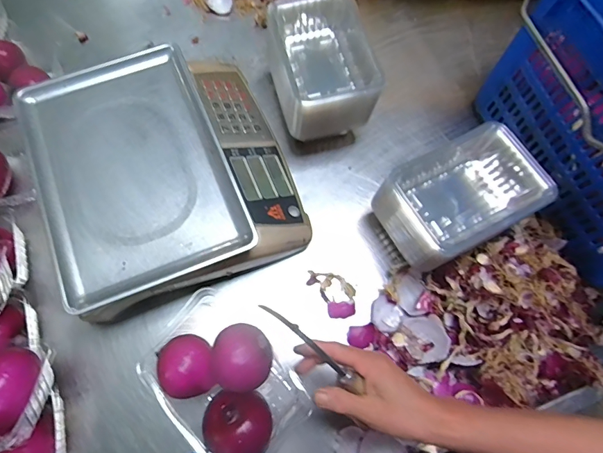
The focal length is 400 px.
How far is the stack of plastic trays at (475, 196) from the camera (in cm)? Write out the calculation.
Endpoints: (387, 236), (535, 158)
Physical size ≈ 22.6 cm
Size in pixels = sqrt((535 - 387)^2 + (236 - 158)^2) = 167 px
Distance from the camera = focal length * physical size / size in pixels = 400 * 22.6 / 167 = 54.1 cm
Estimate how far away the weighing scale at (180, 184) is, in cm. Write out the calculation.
Endpoints: (41, 212), (274, 135)
Physical size ≈ 35.4 cm
Size in pixels = sqrt((274 - 41)^2 + (212 - 135)^2) = 245 px
Distance from the camera = focal length * physical size / size in pixels = 400 * 35.4 / 245 = 57.8 cm
